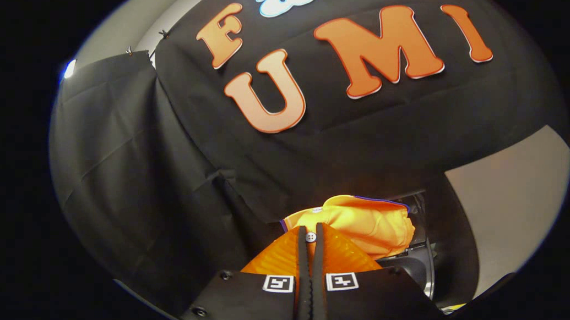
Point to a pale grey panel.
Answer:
(509,207)

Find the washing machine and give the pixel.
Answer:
[418,264]

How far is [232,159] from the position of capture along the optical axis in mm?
1018

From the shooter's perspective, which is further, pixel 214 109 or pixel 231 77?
pixel 214 109

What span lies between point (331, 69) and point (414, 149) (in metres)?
0.516

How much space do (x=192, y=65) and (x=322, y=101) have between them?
80.1 cm

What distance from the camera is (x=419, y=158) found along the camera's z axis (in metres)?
0.632

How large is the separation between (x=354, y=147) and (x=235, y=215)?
2.610 feet

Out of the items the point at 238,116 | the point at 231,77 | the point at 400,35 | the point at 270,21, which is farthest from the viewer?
the point at 238,116

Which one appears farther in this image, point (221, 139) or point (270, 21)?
point (221, 139)

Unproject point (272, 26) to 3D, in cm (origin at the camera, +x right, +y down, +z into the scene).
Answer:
(-8.0, -63.6, 55.5)

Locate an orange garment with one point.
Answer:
(368,224)

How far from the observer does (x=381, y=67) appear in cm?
50.1

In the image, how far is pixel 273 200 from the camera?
1.107 metres

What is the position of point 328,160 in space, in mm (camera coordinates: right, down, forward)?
(202, 2, 823)

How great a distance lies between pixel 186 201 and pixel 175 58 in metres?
0.969

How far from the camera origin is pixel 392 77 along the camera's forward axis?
0.506m

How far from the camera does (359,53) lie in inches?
19.75

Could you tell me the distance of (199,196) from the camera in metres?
0.909

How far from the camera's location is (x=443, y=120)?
504mm
